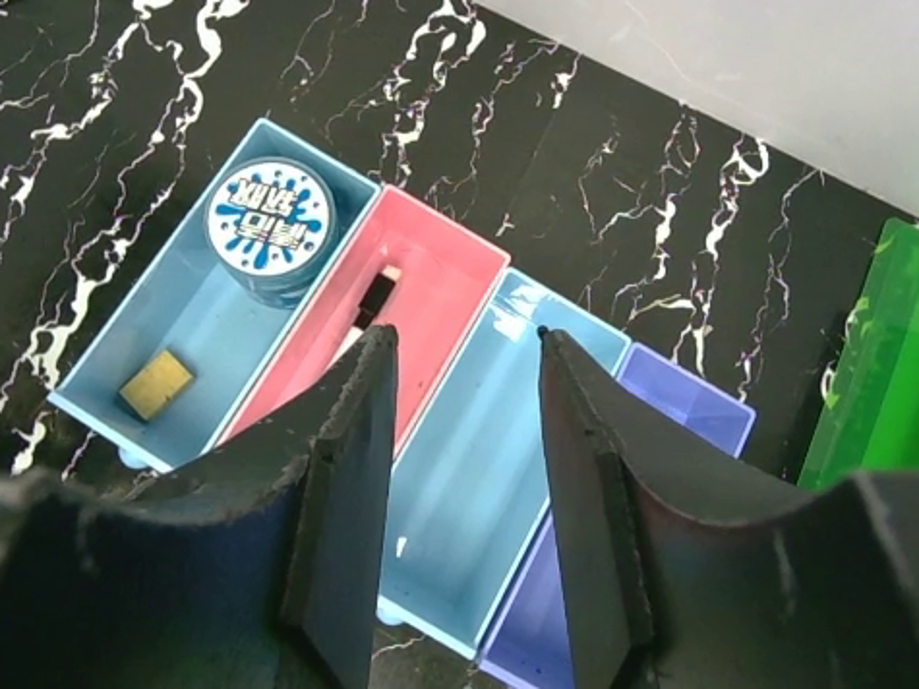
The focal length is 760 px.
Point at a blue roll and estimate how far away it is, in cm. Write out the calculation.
Location: (271, 213)
Opposite edges: (224, 180), (319, 260)
Apparent size = √((319 - 224)² + (260 - 180)²) = 124 px
True size ≈ 6.2 cm
Distance from the camera = focal length · true size / apparent size = 760 · 6.2 / 124 = 38.0 cm
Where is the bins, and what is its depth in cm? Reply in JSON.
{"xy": [455, 471], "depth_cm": 42.2}
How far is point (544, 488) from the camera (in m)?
0.39
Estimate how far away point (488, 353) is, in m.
0.44
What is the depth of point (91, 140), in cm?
44.6
